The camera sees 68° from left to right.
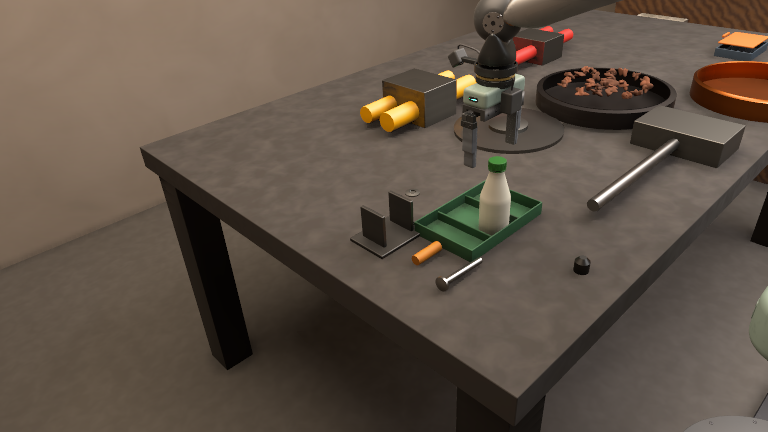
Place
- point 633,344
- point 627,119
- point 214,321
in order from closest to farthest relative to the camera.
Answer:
point 627,119
point 214,321
point 633,344

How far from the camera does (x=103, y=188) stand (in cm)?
259.2

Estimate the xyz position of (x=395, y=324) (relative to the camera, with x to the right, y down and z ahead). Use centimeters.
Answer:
(1.8, 17.3, 90.4)

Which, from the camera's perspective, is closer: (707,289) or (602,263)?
(602,263)

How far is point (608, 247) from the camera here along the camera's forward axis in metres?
1.022

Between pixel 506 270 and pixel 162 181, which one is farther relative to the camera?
pixel 162 181

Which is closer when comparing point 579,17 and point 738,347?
point 738,347

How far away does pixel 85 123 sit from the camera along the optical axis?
7.995 feet

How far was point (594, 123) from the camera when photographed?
1.433m

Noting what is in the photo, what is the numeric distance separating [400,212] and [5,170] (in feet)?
6.504

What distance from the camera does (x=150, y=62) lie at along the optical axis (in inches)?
99.84

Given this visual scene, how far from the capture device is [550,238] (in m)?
1.055

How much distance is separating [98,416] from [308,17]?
2.172 metres

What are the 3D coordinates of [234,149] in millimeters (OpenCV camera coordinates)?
(-386, -172, 1460)

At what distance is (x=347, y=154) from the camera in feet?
4.596

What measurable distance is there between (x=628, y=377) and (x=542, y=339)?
109.6 centimetres

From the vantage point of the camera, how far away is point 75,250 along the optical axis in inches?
98.58

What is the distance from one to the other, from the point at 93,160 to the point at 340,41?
147.4cm

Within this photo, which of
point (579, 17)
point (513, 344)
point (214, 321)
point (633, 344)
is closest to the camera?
point (513, 344)

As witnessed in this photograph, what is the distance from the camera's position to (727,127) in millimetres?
1280

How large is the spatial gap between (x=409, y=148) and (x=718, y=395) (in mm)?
1192

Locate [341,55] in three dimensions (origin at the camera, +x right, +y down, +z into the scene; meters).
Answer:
(-0.246, -0.930, 3.278)

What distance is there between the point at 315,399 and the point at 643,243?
1113 millimetres
